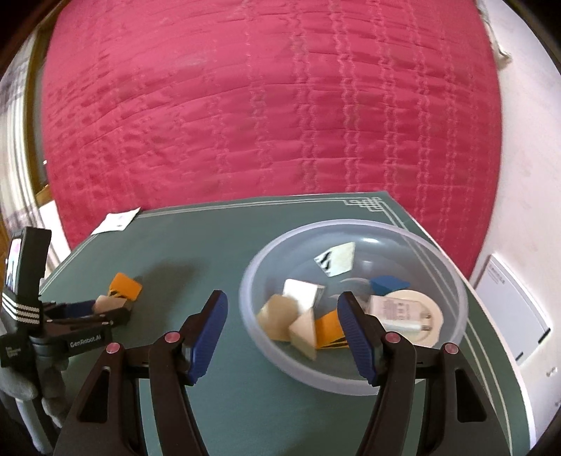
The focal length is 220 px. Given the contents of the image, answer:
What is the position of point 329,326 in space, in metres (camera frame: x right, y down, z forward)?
(0.038, 0.071, 0.158)

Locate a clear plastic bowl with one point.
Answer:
(351, 225)

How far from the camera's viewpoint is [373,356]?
2.55 inches

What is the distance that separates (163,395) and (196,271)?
242 mm

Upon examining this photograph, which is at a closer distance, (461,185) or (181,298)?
(181,298)

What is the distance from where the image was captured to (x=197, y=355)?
2.69 inches

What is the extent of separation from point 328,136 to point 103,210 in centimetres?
69.2

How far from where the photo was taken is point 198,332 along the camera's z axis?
0.254 feet

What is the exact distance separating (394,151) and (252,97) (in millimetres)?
346

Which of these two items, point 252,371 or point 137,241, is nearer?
point 252,371

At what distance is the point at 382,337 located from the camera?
7.2cm

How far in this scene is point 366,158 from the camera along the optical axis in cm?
44.7

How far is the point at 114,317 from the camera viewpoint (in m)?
0.166

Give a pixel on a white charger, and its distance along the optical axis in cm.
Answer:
(400,312), 13.6 cm

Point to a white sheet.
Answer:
[508, 309]

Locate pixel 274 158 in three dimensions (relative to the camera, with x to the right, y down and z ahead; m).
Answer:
(-0.015, -0.177, 0.459)

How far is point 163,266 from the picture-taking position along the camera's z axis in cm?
28.8

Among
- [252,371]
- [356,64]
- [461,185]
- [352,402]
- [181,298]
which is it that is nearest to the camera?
[352,402]

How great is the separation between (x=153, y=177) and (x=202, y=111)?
213 millimetres

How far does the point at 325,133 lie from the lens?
42.8 centimetres
